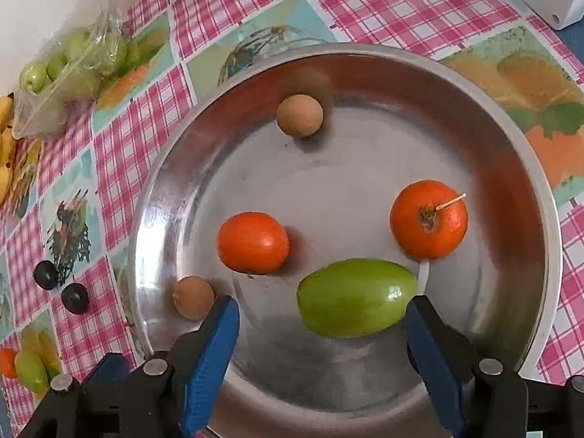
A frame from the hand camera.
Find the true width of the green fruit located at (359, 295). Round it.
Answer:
About 3 cm.
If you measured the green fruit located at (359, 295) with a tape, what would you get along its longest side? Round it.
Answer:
About 5 cm.
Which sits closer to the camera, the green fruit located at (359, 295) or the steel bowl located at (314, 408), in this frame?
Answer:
The green fruit.
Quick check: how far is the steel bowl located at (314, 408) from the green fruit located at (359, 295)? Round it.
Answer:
About 9 cm.
